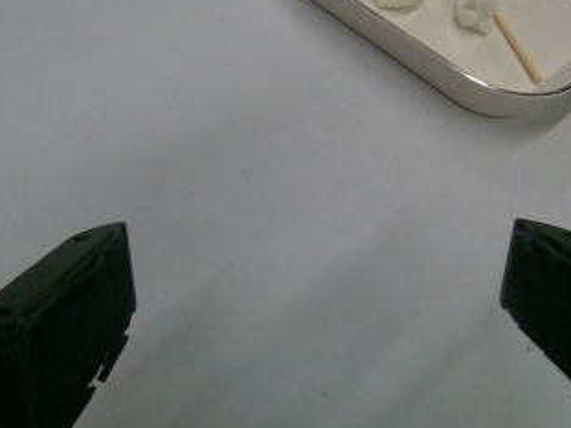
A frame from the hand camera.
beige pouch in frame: no
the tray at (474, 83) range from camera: 15.2 centimeters
